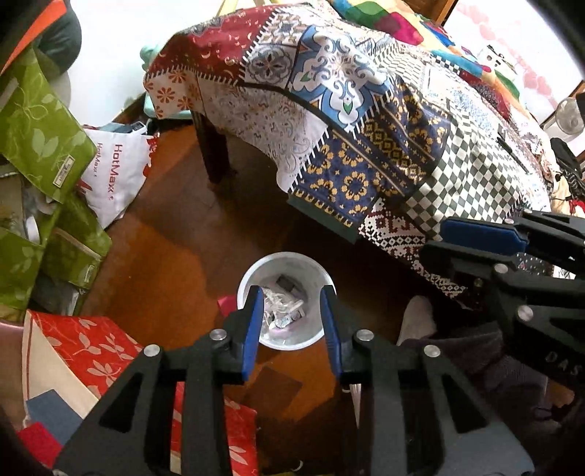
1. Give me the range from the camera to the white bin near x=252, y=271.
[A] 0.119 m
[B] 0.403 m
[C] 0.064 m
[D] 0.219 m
[B] 0.403 m
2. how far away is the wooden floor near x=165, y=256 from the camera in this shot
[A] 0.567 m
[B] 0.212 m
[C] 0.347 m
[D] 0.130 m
[A] 0.567 m
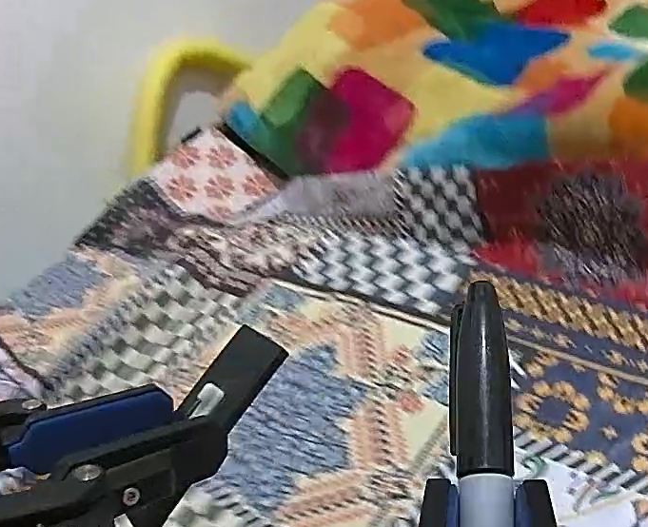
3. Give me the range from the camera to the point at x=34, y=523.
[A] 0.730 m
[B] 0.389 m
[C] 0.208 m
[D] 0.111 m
[D] 0.111 m
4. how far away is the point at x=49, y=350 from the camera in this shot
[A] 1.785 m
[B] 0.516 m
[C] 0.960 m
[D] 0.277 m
[B] 0.516 m
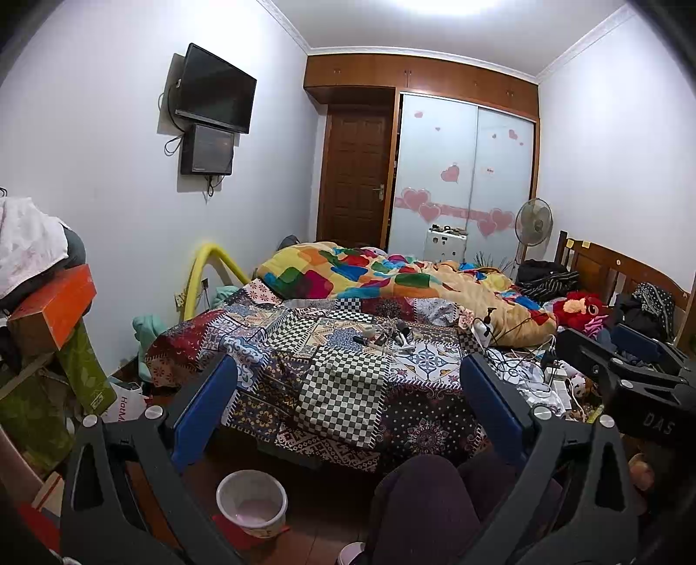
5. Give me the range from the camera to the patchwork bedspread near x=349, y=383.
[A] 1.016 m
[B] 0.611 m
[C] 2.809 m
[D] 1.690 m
[B] 0.611 m
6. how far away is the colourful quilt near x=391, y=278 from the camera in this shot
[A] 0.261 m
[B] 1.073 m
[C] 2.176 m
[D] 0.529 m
[B] 1.073 m
